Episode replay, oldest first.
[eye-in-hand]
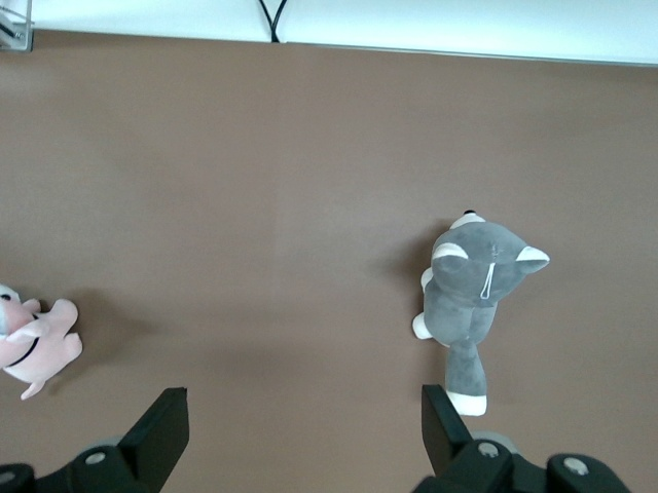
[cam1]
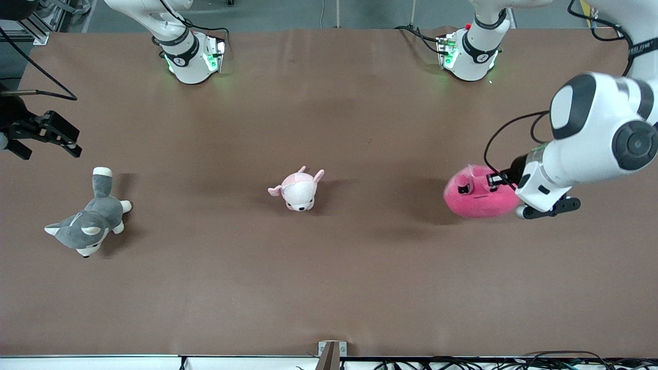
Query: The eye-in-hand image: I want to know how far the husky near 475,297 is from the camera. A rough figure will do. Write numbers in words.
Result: fifty centimetres
